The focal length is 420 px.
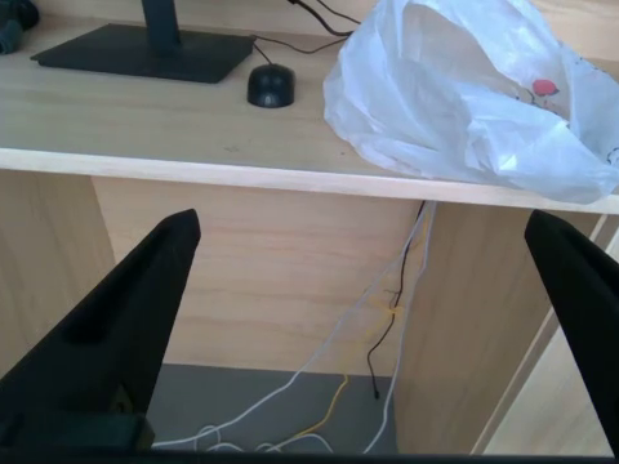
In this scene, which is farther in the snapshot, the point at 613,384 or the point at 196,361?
the point at 196,361

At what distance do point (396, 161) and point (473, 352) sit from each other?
1.379ft

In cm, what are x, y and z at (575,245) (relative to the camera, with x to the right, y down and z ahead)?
(7.0, 0.4, 10.9)

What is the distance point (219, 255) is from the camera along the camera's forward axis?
1028 millimetres

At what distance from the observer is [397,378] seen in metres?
1.135

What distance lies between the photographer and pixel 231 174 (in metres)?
0.351

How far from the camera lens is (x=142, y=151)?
365mm

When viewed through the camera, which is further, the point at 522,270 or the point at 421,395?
the point at 421,395

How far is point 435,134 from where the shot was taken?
313 millimetres

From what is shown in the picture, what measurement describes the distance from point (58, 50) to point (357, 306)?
79.0cm

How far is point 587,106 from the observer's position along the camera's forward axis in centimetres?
39.0

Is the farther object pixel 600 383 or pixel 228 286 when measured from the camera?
pixel 228 286

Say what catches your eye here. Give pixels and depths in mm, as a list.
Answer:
- bag (477, 97): 256 mm

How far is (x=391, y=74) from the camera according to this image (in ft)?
1.132

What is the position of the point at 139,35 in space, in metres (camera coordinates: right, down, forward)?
(-0.239, -0.277, 0.623)

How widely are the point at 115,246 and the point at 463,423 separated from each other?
2.757 feet

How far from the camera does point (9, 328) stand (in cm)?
74.5

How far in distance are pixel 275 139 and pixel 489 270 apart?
1.259 feet
